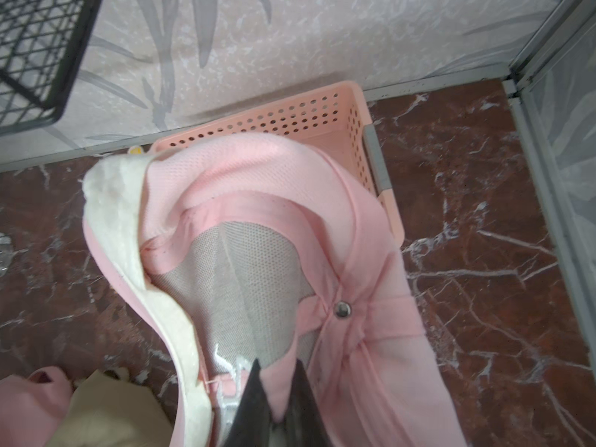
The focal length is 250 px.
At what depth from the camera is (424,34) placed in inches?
14.29

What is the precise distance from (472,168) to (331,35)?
25.7 cm

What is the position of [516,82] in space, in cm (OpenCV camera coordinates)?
(32.5, -19.7, 41.1)

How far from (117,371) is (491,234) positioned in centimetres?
55.7

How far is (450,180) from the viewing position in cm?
37.0

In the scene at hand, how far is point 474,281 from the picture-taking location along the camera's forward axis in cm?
33.9

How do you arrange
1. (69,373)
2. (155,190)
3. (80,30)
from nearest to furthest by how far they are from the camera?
(155,190) < (80,30) < (69,373)

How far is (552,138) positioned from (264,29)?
1.432 feet

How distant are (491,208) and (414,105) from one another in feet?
0.563

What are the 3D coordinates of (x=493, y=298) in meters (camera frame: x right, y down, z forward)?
(0.238, 0.086, 0.332)

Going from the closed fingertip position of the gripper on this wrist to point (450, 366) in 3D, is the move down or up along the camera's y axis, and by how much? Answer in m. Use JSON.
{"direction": "down", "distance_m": 0.110}

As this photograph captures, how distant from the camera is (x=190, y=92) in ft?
1.301

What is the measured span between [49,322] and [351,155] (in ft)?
1.845

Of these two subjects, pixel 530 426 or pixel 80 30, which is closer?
pixel 80 30

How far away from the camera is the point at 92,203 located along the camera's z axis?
0.095m

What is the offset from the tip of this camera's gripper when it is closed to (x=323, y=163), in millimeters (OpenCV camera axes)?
(18, -73, 4)

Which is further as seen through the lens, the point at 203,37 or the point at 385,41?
the point at 385,41

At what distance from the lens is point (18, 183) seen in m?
0.465

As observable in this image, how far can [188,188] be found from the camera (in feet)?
0.310

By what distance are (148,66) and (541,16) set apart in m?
0.533

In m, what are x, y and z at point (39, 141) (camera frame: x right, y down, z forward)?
(-0.516, -0.152, 0.455)

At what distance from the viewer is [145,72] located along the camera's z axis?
1.157 feet

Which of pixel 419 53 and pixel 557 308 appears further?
pixel 419 53

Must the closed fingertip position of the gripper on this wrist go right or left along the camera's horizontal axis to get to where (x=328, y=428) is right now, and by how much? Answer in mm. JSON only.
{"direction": "right", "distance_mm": 18}

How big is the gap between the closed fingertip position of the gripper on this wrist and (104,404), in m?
0.342

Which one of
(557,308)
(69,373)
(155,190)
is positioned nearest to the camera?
(155,190)

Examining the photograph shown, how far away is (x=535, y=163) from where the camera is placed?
37.0cm
